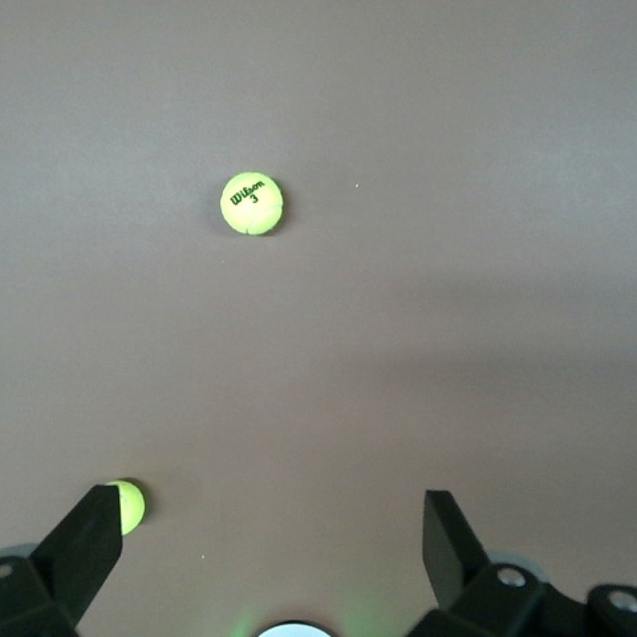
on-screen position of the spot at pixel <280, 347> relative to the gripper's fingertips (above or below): Above.
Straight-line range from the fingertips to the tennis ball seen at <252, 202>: 43.4 cm.
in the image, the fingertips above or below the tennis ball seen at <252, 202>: Below.
